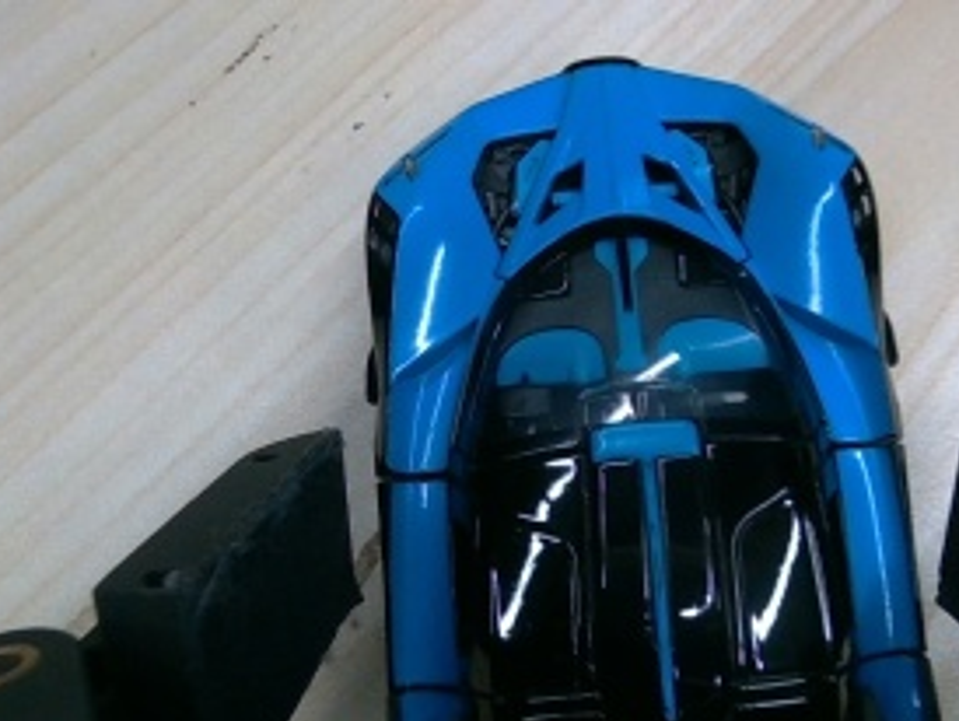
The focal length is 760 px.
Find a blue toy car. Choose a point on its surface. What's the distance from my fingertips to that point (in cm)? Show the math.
Where the fingertips would meet: pixel (645, 470), depth ≈ 11.4 cm
Blue toy car: pixel (659, 673), depth ≈ 7.2 cm
Forward = object depth - fingertip depth = 7.2 - 11.4 = -4.2 cm
Right of the fingertips ≈ -0.2 cm
Down from the fingertips ≈ 1.6 cm
Straight-line distance = √(forward² + right² + down²) = √((-4.2)² + (-0.2)² + 1.6²) = 4.5 cm
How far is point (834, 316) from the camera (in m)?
0.092
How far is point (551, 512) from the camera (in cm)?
7.6
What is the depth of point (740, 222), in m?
0.095
